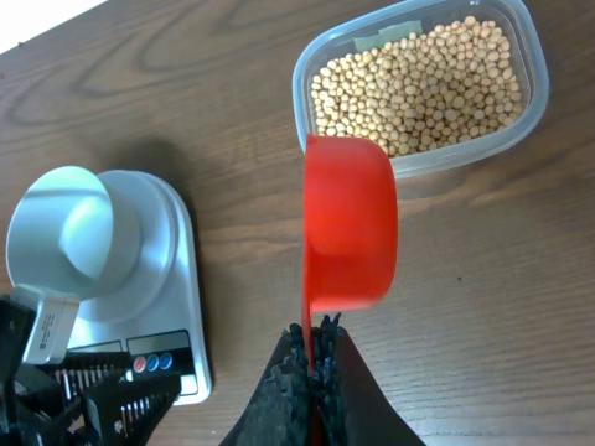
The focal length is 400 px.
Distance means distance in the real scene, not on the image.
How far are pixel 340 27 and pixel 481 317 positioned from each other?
9.16 inches

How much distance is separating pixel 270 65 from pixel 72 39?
0.935ft

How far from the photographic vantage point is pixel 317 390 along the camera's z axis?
72 mm

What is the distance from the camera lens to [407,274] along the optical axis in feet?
1.02

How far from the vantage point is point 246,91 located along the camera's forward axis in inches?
15.48

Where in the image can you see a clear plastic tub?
[537, 86]

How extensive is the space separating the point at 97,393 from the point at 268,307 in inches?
5.73

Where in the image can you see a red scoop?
(347,223)

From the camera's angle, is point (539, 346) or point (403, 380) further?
point (403, 380)

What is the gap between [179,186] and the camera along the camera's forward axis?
1.315 feet

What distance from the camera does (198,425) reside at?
0.35 metres

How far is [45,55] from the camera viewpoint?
0.51 metres

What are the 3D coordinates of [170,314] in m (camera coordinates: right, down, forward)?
(-0.111, 0.080, 0.353)

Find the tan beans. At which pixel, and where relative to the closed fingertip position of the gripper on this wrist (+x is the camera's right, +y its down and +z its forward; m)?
[419,81], offset (0.085, -0.135, 0.188)

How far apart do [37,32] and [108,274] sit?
1.295ft

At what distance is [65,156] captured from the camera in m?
0.47

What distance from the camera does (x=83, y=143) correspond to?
45.8 centimetres

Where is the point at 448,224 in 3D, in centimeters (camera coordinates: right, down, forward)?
(11.6, 0.1, 30.7)

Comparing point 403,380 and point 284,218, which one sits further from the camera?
point 284,218

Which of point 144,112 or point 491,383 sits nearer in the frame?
point 491,383
